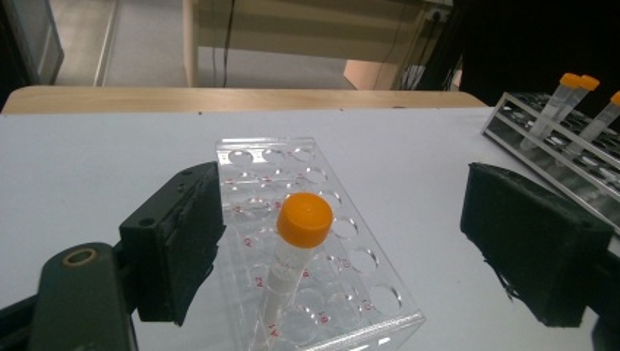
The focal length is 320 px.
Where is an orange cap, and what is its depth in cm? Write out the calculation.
Pixel: (306, 215)
Endpoints: (296, 246), (313, 195)
Apparent size = √((313 − 296)² + (246 − 195)²) = 54 px
True size ≈ 2.2 cm
Distance = focal length × true size ÷ apparent size = 320 × 2.2 ÷ 54 = 13.0 cm
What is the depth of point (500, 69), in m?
1.267
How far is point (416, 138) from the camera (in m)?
0.453
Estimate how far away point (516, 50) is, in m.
1.196
